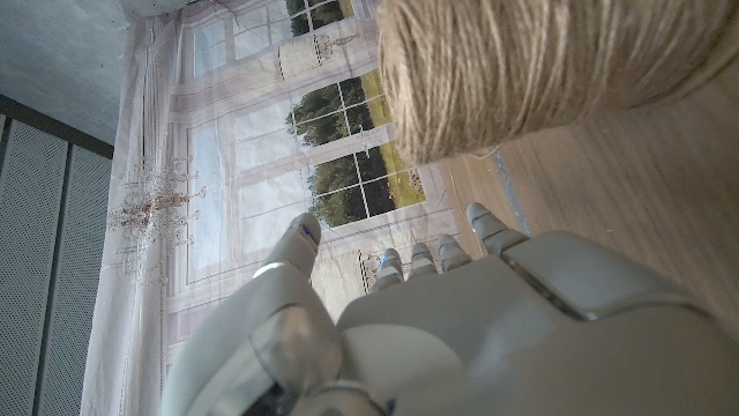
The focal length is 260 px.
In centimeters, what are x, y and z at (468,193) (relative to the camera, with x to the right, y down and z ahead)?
(15.8, -2.9, 38.9)

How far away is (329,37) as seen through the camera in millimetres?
699

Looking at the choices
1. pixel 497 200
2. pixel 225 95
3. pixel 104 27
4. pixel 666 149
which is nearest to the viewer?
pixel 666 149

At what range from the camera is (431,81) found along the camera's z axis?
0.279 ft

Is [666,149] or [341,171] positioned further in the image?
[341,171]

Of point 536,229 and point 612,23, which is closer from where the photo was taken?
point 612,23

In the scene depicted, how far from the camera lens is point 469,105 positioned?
0.292 feet

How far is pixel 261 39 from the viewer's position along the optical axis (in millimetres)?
745

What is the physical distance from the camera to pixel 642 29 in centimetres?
7.9

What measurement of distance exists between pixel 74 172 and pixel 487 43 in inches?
71.11

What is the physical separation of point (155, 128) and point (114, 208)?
222mm

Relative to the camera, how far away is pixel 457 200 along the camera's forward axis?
0.452m

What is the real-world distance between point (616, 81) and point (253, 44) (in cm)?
87.6

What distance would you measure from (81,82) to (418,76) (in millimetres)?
1611

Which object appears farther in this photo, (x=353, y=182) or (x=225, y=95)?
(x=225, y=95)

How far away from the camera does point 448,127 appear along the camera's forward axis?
0.307 ft

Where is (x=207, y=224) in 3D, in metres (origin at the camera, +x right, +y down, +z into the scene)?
(-0.368, 0.022, 0.605)

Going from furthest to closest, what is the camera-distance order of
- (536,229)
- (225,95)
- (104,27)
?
(104,27)
(225,95)
(536,229)

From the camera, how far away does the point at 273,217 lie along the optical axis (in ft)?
1.890

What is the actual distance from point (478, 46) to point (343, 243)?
47.2cm

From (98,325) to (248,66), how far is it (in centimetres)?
68.6

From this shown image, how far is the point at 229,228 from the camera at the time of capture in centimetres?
58.9

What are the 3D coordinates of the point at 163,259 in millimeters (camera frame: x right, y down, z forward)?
(-462, 95, 593)
